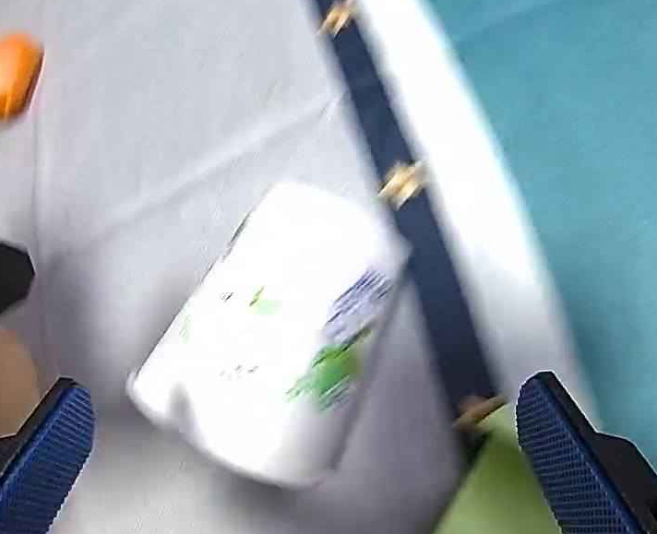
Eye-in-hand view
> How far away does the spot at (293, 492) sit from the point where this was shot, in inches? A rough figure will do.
8 in
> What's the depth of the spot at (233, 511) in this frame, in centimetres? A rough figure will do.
21 cm
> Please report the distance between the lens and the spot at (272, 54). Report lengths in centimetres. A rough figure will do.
25 cm
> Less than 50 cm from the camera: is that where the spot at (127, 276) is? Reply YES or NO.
YES
